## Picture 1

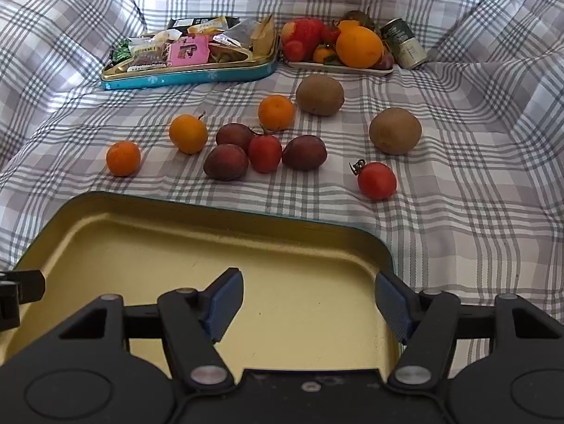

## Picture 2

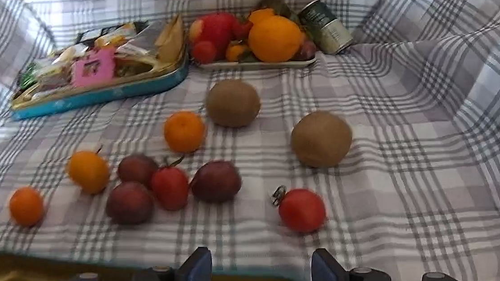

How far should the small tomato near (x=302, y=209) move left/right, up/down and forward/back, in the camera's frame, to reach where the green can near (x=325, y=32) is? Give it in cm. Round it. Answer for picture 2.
right: 7 / up: 26 / forward: 26
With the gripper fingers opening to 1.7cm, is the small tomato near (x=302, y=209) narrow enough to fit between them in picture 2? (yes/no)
no
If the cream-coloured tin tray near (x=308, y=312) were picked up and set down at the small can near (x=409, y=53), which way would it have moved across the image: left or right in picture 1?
right
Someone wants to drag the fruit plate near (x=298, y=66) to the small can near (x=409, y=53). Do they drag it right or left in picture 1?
right
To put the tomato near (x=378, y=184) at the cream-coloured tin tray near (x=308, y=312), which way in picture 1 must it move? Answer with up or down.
down
